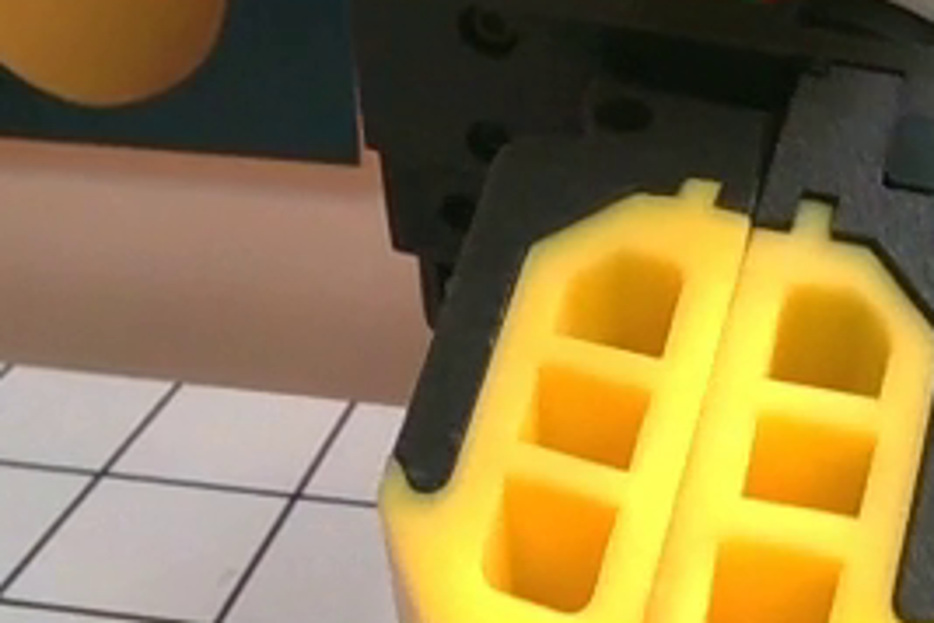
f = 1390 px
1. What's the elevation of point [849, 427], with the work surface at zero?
12.8 in
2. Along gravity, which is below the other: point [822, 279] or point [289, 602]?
Point [289, 602]
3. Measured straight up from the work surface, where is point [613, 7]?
13.8 in
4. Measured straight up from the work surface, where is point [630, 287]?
13.0 in
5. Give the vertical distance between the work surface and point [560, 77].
13.5 in
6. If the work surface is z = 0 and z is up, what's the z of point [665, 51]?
13.6 in
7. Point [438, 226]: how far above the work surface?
12.5 in
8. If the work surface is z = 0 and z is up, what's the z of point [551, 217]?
13.2 in
